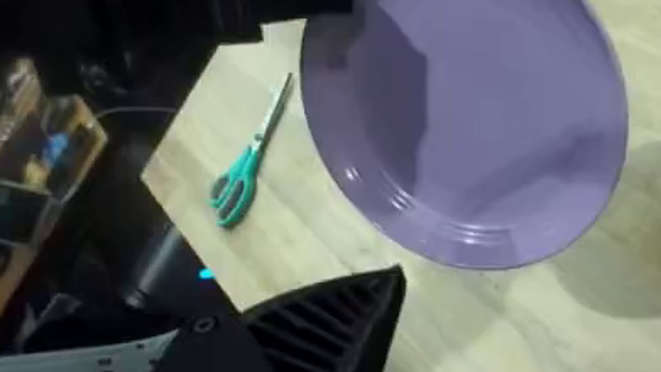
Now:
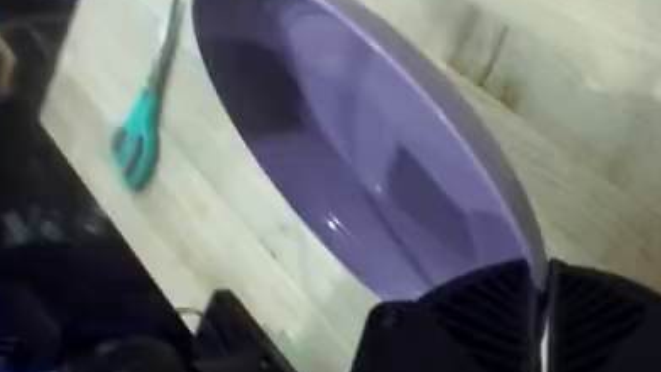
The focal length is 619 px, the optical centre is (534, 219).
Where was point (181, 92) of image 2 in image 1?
[283, 148]
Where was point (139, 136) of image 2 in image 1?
[240, 181]
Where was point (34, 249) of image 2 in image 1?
[72, 319]
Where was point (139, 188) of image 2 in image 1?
[230, 226]
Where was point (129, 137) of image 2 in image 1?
[230, 182]
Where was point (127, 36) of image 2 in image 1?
[239, 107]
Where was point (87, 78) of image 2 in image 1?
[194, 141]
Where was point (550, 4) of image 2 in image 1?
hidden
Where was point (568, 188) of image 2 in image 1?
[613, 200]
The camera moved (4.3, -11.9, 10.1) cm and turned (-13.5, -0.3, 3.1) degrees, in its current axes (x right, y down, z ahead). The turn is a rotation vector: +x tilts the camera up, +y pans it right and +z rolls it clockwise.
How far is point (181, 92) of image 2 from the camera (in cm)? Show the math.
Same point in image 1: (283, 148)
Lens distortion: small
Corrected for the turn = (283, 148) rotated by (13.5, 0.3, -3.1) degrees = (265, 8)
Parallax in x = 265 - 181 = 84 px
Pixels from centre = 265 - 534 = -269 px
Depth = (focal length * move right - pixels from centre * move ahead) / parallax = (619 * 4.3 - (-269) * 10.1) / 84 = (2661.7 - (-2716.9)) / 84 = 5378.6 / 84 = 64.0 cm
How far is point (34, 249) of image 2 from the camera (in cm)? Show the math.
Same point in image 1: (72, 319)
Lens distortion: small
Corrected for the turn = (72, 319) rotated by (13.5, 0.3, -3.1) degrees = (86, 196)
Parallax in y = 196 - 249 = -53 px
Pixels from centre = 196 - 219 = -23 px
Depth = (focal length * move down - pixels from centre * move ahead) / parallax = (619 * (-11.9) - (-23) * 10.1) / (-53) = (-7366.1 - (-232.3)) / (-53) = -7133.8 / (-53) = 134.6 cm
